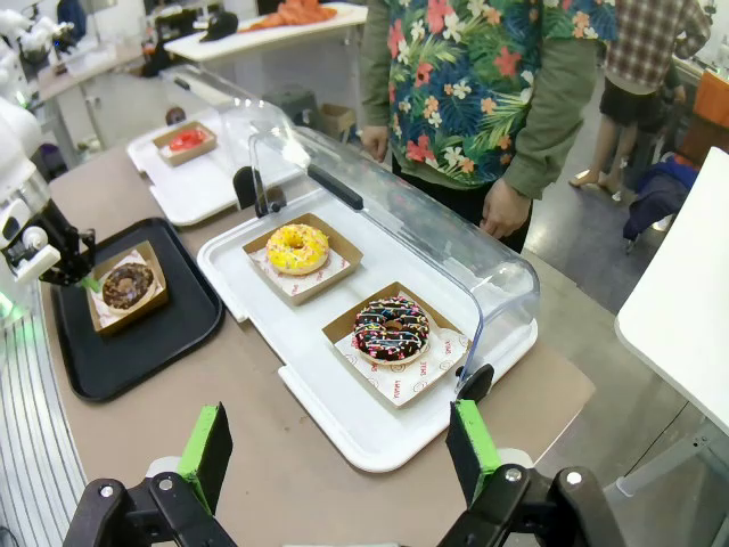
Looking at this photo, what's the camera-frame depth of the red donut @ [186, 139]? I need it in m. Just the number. 0.888
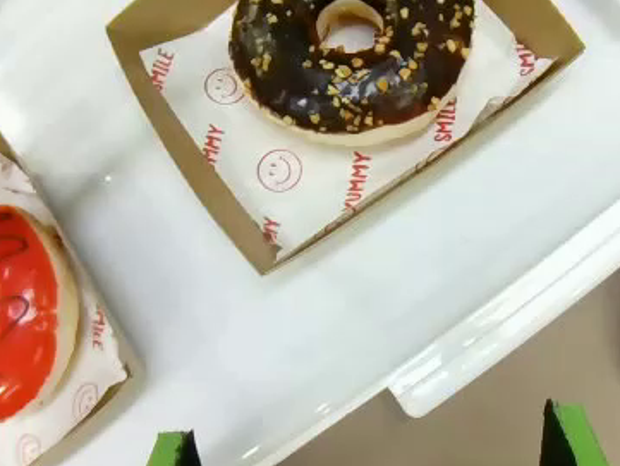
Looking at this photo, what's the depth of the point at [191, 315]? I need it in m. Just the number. 0.251
